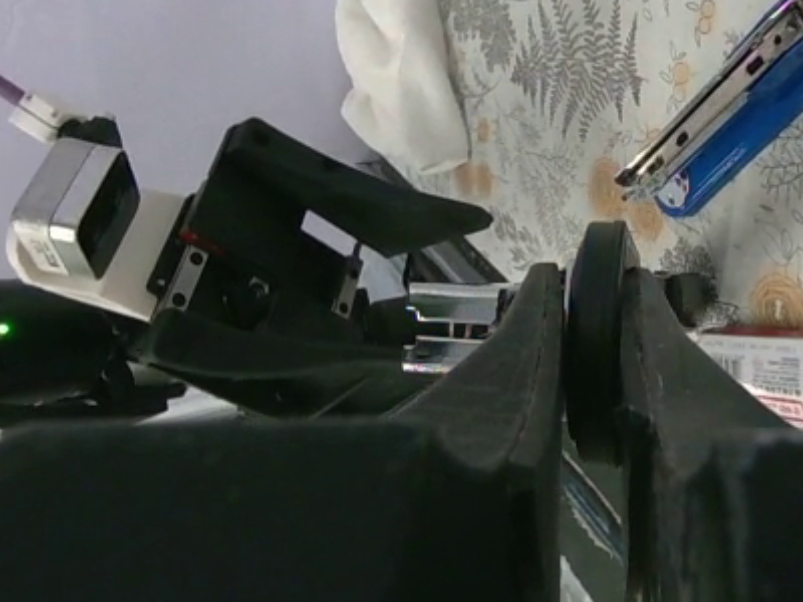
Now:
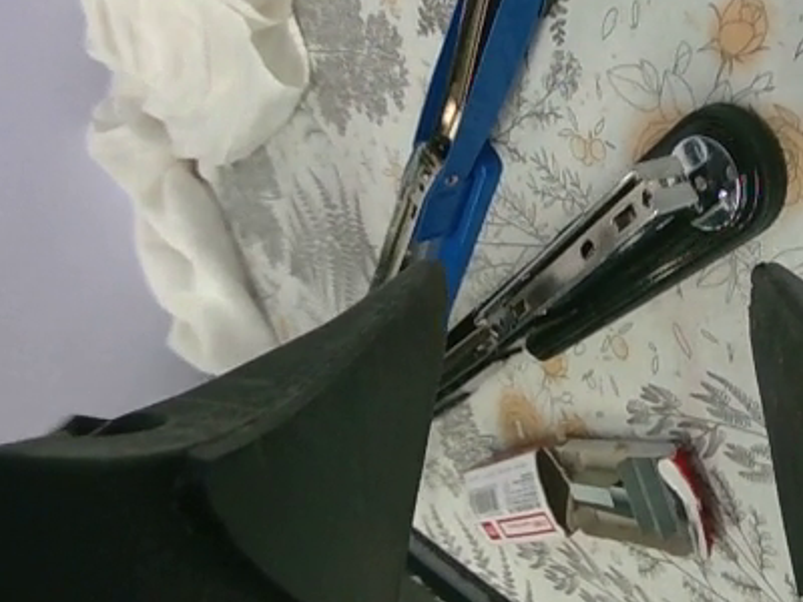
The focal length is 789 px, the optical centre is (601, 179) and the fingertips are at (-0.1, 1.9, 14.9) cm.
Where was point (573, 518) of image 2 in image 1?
out of view
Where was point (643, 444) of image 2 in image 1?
out of view
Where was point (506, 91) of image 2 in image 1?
out of view
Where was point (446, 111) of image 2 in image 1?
out of view
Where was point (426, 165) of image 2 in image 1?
[794, 17]
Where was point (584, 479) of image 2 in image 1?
out of view
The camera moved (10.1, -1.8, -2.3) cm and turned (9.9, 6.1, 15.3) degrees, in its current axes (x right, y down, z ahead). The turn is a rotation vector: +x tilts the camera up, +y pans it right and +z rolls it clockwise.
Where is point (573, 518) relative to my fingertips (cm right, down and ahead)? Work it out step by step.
Same point in image 1: out of view, so can't triangulate
Depth by eye: about 32.7 cm
Right of the camera: about -1.2 cm
Down from the camera: about 14.2 cm
From the fingertips = (right, down, depth) - fingertips = (-1.2, 14.2, 32.7) - (-0.1, 1.9, 14.9) = (-1.1, 12.3, 17.8) cm
Between the fingers? no
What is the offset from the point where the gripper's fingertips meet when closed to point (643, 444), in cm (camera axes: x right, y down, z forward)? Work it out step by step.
Same point in image 1: out of view, so can't triangulate
Depth by eye: about 29.5 cm
Right of the camera = (x - centre x) * depth / focal length = (643 - 601) * 29.5 / 789 = 1.6 cm
Down from the camera = (y - centre y) * depth / focal length = (444 - 179) * 29.5 / 789 = 9.9 cm
From the fingertips = (right, down, depth) - fingertips = (1.6, 9.9, 29.5) - (-0.1, 1.9, 14.9) = (1.7, 8.0, 14.6) cm
Between the fingers? no
